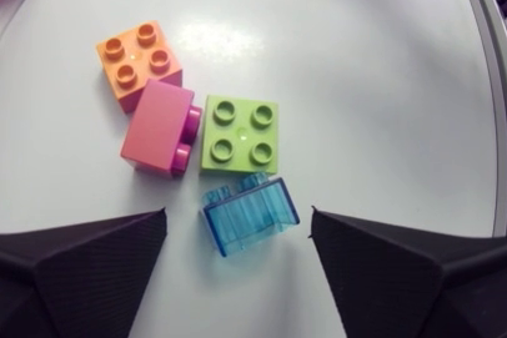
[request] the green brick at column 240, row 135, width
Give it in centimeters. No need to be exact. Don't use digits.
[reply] Three centimetres.
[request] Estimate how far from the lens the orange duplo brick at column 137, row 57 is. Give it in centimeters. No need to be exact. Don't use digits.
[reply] Twelve centimetres.
